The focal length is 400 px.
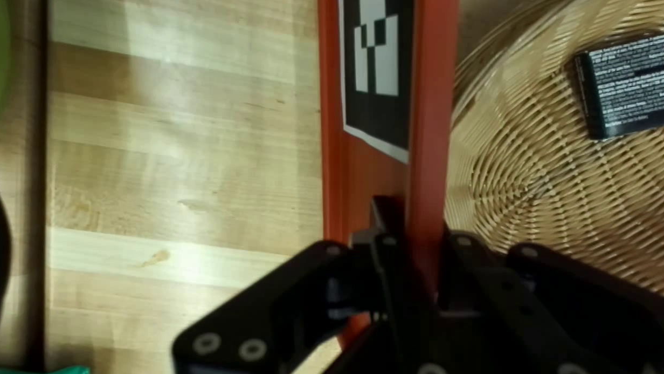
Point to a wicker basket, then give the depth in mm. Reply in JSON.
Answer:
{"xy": [528, 191], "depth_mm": 230}

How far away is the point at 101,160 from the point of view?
0.227m

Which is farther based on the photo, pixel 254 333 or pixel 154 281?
pixel 154 281

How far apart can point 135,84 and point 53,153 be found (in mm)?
61

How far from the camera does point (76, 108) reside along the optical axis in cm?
21.9

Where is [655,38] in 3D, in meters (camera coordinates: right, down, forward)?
(0.163, -0.075, 0.198)

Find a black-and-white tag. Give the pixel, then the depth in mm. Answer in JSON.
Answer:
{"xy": [380, 40], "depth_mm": 137}

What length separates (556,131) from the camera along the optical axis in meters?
0.223

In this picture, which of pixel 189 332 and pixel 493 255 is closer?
pixel 189 332

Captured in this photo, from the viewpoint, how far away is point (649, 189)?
9.06 inches

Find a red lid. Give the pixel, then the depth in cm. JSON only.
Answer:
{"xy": [428, 126], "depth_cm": 11.0}

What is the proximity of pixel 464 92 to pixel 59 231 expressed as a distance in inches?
9.35

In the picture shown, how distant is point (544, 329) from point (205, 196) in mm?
199

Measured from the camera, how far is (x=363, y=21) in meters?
0.154

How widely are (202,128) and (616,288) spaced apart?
8.02 inches

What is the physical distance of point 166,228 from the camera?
0.241 metres

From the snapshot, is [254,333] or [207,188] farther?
[207,188]

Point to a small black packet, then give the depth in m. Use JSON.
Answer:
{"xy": [630, 82], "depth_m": 0.202}

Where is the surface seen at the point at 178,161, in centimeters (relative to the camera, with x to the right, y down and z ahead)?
(-9.0, -1.5, 23.2)

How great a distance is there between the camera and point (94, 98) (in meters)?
0.218

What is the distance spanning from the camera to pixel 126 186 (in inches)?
9.14
